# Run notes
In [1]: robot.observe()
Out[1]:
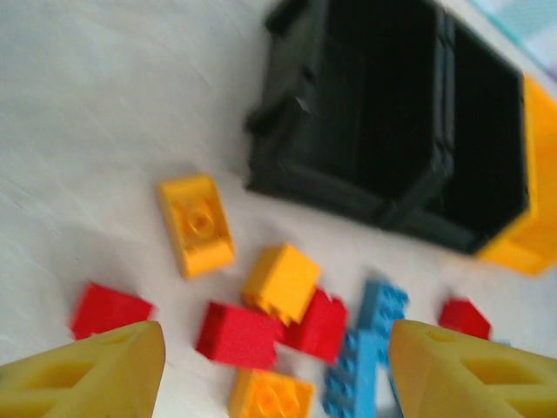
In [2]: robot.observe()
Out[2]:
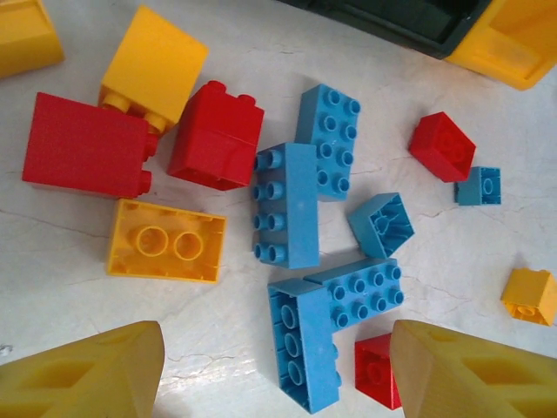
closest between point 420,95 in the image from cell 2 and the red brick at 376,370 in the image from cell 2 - The red brick at 376,370 in the image from cell 2.
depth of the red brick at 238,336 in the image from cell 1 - 19.3 cm.
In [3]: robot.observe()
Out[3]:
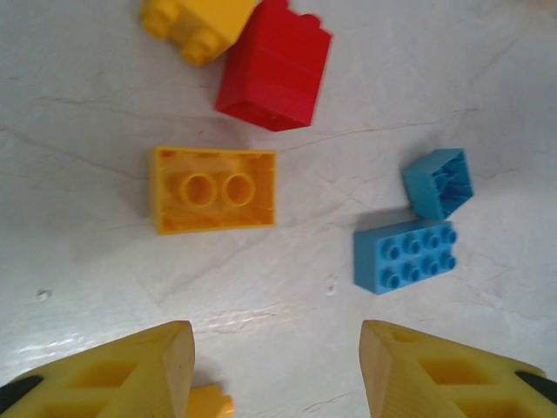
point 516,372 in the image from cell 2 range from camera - 6.6 cm.
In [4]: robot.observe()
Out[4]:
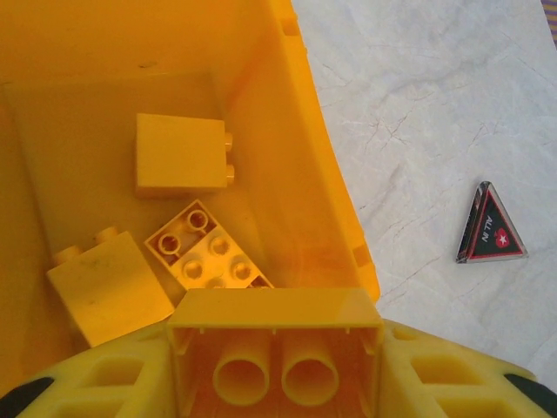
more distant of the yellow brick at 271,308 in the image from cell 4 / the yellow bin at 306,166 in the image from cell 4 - The yellow bin.
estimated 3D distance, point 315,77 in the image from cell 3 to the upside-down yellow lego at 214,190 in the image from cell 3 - 5.9 cm.
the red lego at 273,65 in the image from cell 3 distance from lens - 12.5 cm.
